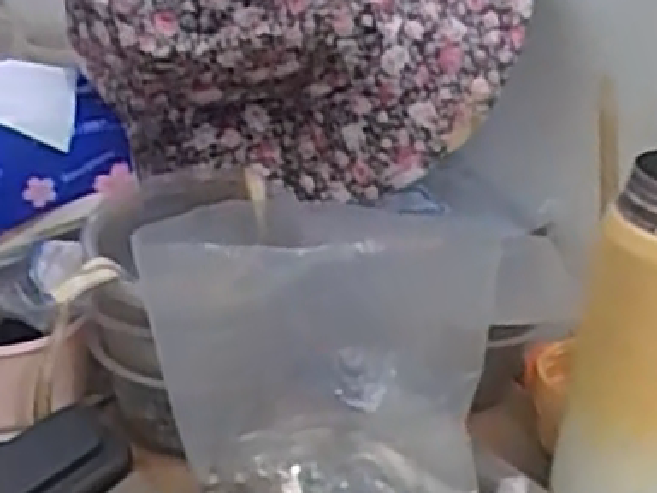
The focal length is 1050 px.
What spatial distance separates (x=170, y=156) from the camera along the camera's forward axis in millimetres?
614

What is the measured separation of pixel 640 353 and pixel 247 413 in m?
0.192

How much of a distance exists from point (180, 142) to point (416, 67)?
0.503 feet

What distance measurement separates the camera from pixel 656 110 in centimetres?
61.8

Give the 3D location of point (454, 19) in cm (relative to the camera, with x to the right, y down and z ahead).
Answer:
(6.6, -11.8, 54.5)

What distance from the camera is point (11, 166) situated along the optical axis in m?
0.554

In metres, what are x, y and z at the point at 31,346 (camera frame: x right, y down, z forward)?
(-0.151, 0.051, 0.539)

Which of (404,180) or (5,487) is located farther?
(404,180)

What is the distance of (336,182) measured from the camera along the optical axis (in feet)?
1.930

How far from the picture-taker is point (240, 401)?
52.6cm

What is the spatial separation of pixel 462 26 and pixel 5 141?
24.6cm

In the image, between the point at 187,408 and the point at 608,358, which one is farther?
the point at 187,408

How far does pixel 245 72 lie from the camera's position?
532mm

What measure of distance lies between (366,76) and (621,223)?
16.5 cm

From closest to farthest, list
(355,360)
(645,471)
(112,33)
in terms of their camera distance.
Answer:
(355,360) → (645,471) → (112,33)

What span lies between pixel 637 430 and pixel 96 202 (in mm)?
305

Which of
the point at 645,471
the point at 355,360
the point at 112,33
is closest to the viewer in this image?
the point at 355,360

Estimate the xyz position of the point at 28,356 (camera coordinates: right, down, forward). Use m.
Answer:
(-0.152, 0.056, 0.534)

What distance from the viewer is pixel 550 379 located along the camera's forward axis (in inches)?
23.55

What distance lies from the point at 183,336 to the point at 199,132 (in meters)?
0.150

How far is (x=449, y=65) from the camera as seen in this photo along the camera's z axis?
1.774 ft

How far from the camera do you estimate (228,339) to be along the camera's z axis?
1.676ft

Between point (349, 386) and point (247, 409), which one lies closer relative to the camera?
point (349, 386)
